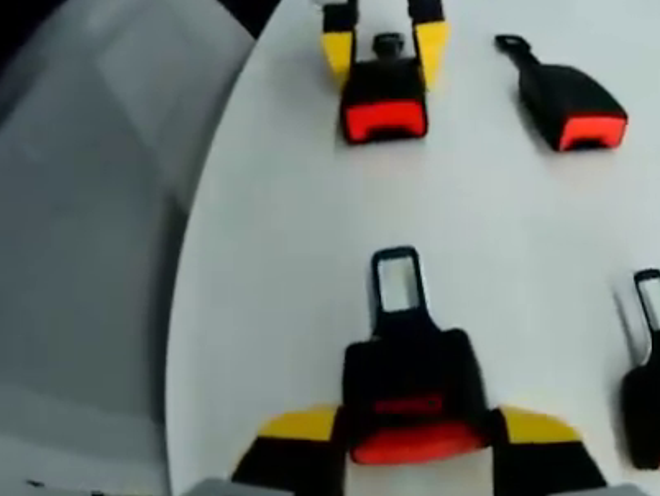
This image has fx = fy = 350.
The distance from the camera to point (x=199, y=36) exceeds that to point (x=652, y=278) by 19.7 centimeters.
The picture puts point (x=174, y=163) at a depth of 25.9 centimeters.
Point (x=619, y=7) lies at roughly 27.3 centimeters from the camera.
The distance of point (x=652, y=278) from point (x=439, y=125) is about 15.2 centimeters.
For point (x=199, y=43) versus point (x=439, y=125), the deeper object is point (x=199, y=43).
